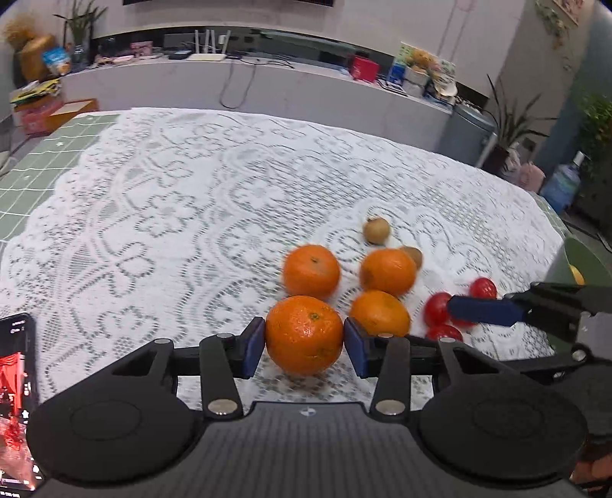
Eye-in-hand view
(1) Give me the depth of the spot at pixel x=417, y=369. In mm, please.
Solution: 91 millimeters.
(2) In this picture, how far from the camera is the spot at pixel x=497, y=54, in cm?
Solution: About 119.3 centimeters.
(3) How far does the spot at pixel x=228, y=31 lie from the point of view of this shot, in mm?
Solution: 1166 millimeters, roughly.
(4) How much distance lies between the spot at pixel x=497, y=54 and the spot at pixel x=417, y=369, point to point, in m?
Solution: It comes to 2.118 meters.
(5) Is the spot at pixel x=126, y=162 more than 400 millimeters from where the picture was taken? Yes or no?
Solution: No
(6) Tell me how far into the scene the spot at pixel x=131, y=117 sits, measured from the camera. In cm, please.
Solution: It's 38.6 centimeters away.
